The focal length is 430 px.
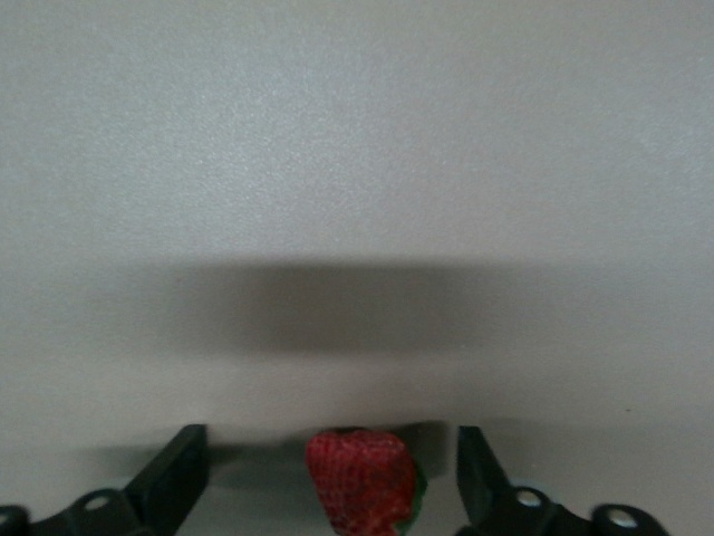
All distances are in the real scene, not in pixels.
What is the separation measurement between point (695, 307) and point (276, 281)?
0.462 ft

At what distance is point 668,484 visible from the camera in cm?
15.4

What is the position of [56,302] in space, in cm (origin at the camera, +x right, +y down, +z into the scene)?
(-9.4, 0.9, 13.3)

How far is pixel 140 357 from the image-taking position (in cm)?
13.7

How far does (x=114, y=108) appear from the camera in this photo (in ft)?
0.416

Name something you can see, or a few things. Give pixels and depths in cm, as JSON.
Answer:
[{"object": "green cap", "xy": [417, 496], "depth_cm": 13.3}]

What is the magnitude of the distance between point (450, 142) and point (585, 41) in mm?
51

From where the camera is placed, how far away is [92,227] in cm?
13.1

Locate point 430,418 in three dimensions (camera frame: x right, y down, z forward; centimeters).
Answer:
(2.3, 4.9, 14.5)

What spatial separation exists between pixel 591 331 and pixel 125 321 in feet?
0.498

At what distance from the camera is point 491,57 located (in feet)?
0.426

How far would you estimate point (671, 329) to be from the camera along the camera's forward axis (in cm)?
14.6

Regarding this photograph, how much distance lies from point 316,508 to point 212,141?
0.125m

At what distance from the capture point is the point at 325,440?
0.443 ft

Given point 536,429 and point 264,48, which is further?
point 536,429

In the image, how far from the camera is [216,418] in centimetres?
14.2
